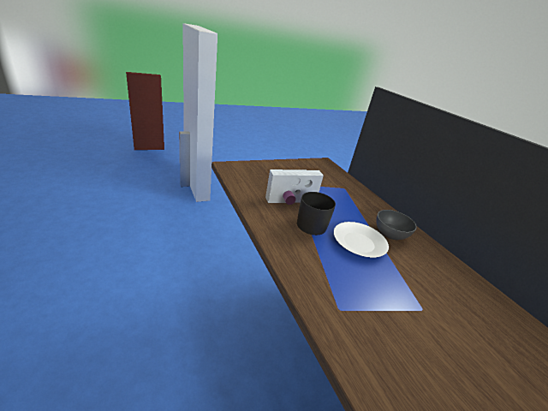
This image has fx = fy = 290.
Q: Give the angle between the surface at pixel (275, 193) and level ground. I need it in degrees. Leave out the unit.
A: 90
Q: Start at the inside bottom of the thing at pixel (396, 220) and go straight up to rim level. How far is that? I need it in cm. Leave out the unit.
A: 4.2
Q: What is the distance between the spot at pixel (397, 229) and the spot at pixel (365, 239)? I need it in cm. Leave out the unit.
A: 14.0
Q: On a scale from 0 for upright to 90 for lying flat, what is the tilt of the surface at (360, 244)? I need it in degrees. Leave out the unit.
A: 90
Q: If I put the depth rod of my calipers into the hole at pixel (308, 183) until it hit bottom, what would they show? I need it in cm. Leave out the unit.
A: 1.7
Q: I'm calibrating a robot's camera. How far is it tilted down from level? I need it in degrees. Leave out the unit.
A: 32
